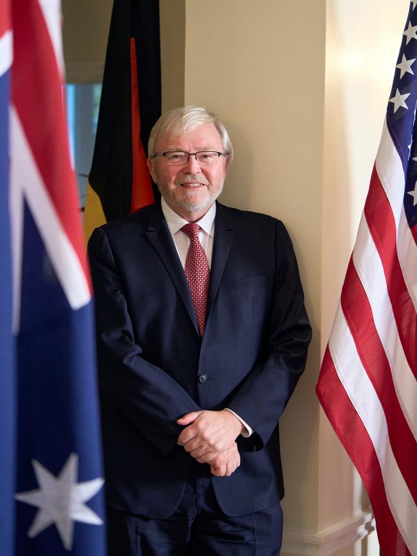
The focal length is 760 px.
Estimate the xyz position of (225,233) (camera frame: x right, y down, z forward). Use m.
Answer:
(0.05, -0.14, 2.41)

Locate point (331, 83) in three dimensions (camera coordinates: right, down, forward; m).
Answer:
(0.41, -0.64, 2.51)

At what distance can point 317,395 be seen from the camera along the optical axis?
7.79ft

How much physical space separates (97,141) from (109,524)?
4.96 feet

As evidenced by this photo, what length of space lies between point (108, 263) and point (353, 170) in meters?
0.91

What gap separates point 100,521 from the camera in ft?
3.05

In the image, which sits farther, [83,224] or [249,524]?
[83,224]

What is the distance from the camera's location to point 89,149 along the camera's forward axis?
168 inches

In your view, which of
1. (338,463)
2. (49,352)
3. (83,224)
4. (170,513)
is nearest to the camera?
(49,352)

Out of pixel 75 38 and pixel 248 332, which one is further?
pixel 75 38

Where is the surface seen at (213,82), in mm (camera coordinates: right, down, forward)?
(17, -692, 2703)

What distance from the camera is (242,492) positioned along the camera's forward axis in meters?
2.22

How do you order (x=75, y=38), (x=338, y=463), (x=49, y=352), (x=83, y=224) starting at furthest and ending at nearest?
(x=75, y=38) > (x=83, y=224) > (x=338, y=463) > (x=49, y=352)

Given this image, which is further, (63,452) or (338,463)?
(338,463)

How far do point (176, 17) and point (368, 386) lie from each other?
6.40 ft

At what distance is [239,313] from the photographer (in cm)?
232

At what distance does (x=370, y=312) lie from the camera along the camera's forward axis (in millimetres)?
2336

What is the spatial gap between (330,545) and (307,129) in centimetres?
137

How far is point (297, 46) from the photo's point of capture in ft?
8.33

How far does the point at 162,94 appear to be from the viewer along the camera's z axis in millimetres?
3400

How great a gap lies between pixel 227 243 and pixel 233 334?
0.96ft

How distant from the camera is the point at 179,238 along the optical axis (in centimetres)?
240

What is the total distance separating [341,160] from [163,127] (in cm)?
61
